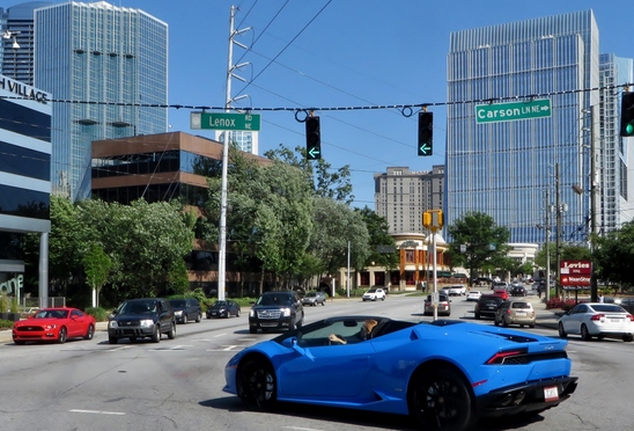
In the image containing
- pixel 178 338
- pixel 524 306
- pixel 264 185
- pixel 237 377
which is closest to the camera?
pixel 237 377

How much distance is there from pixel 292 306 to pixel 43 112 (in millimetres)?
37489

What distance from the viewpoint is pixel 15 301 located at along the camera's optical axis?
4462 cm

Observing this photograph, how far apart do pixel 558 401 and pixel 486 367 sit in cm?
135

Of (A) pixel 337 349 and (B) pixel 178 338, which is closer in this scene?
(A) pixel 337 349

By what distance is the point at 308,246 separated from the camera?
7971cm

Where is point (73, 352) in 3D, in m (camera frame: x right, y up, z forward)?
(-7.22, -4.07, 23.72)

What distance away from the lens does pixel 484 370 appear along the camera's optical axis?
8735 millimetres

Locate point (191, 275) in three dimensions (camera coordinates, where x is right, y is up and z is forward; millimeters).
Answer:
(-11573, -5495, 73591)

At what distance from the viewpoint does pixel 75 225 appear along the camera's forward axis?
65005 mm

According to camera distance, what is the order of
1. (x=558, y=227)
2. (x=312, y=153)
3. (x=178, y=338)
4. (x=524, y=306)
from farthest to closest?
1. (x=558, y=227)
2. (x=524, y=306)
3. (x=178, y=338)
4. (x=312, y=153)

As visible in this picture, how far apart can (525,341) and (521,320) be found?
30177 mm

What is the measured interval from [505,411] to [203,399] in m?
5.40

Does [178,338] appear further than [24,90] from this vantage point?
No

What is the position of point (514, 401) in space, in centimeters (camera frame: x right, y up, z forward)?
(221, -208, 888)

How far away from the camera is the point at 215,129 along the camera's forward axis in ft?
89.5

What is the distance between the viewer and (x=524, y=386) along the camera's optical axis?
893 cm

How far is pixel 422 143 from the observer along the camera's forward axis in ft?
73.3

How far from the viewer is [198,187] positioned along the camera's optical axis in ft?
244

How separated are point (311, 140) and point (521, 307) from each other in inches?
777

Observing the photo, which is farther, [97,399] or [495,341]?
[97,399]

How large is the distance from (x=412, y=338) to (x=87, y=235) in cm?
5561

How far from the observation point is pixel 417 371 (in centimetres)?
926
